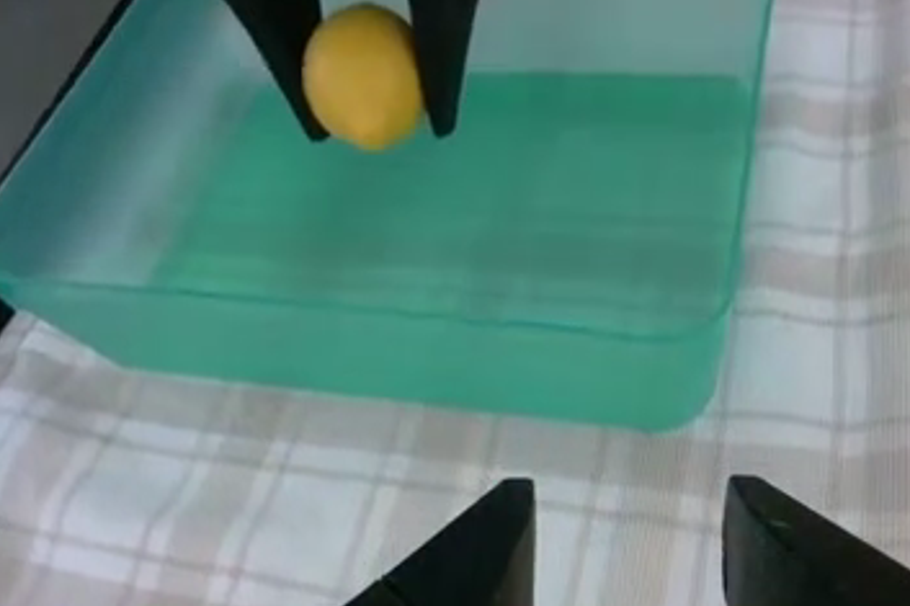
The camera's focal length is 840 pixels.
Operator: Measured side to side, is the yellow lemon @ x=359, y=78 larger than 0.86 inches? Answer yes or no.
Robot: yes
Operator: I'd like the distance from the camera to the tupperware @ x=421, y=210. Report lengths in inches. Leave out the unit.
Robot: 13.3
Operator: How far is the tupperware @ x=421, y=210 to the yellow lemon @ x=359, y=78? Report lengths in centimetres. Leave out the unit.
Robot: 8.4
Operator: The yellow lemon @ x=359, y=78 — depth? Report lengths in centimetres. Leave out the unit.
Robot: 25.9
